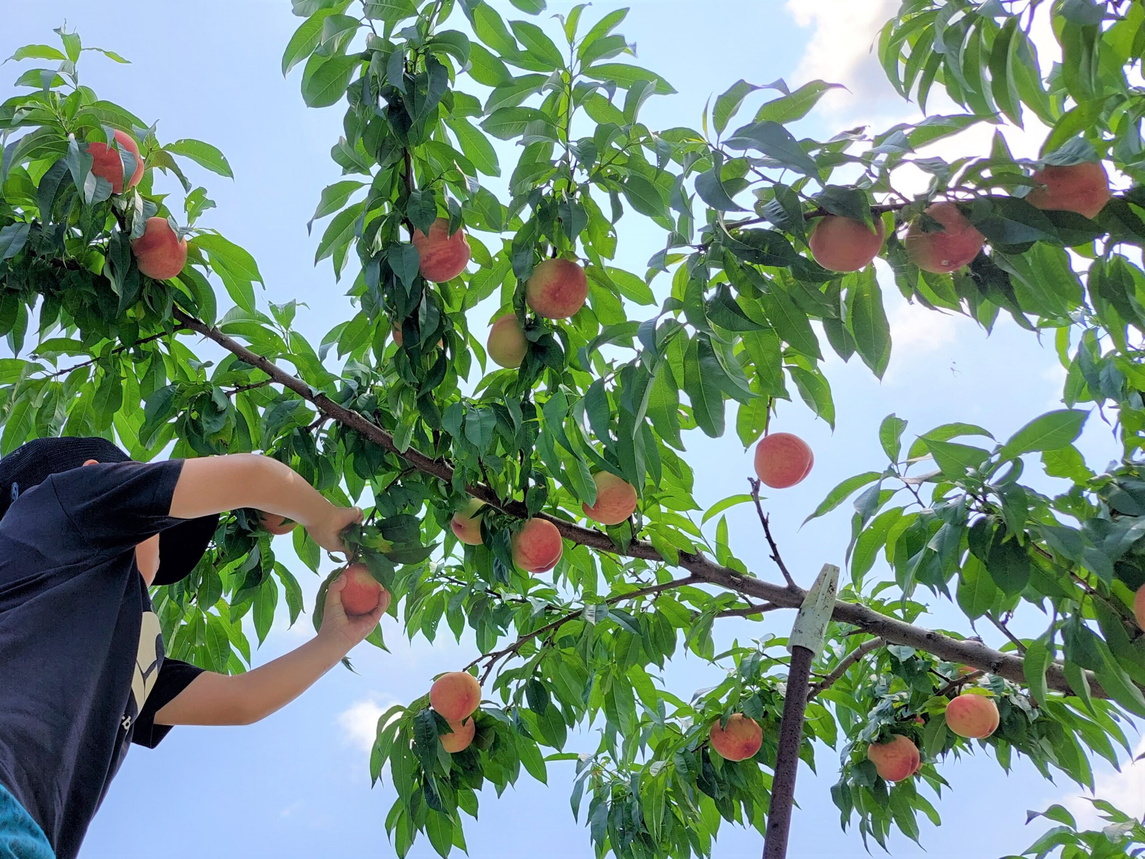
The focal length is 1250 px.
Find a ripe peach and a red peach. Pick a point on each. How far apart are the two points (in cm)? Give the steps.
Ripe peach: at (1072, 188), depth: about 111.2 cm
Red peach: at (943, 240), depth: about 115.3 cm
Gap across the image: about 11.0 cm
Depth gap = 115.3 - 111.2 = 4.1 cm
Total distance = sqrt(gap across the image^2 + depth gap^2) = sqrt(11.0^2 + 4.1^2) = 11.7 cm
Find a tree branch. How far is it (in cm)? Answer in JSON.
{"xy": [640, 547], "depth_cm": 160.8}
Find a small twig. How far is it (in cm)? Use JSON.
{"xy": [569, 618], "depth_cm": 166.6}
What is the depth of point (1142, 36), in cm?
113.4
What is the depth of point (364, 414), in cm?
152.7
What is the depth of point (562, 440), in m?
1.34
